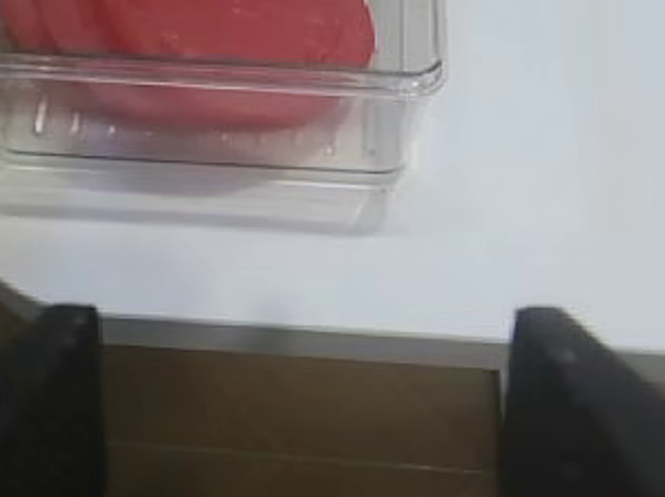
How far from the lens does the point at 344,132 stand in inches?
12.59

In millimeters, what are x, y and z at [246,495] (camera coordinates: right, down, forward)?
(-85, 244, 1103)

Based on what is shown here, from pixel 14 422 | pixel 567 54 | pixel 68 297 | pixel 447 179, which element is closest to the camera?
pixel 14 422

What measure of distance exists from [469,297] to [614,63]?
9.9cm

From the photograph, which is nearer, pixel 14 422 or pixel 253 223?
pixel 14 422

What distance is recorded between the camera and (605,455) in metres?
0.089

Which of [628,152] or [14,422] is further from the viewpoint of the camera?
[628,152]

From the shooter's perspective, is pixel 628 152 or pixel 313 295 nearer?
pixel 313 295

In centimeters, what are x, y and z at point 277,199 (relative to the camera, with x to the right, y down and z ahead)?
(-1.6, -1.4, 31.1)

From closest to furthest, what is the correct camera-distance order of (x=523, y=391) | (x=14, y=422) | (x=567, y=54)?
(x=14, y=422) → (x=523, y=391) → (x=567, y=54)

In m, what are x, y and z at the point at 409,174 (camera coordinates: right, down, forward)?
(0.022, -0.022, 0.317)

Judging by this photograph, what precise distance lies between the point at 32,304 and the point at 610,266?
15.8 cm

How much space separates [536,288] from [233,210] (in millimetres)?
87

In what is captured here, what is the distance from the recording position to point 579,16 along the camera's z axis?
0.352 metres

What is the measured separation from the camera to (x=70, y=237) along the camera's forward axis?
302mm

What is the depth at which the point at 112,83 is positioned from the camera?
0.904ft

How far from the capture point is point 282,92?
281mm

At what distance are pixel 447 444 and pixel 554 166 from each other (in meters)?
0.846

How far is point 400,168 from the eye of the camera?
0.316 m

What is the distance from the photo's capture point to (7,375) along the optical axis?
9.9 cm

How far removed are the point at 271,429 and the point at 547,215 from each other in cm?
85.8

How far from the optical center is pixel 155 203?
1.011 feet

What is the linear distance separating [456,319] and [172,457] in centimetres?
87.1
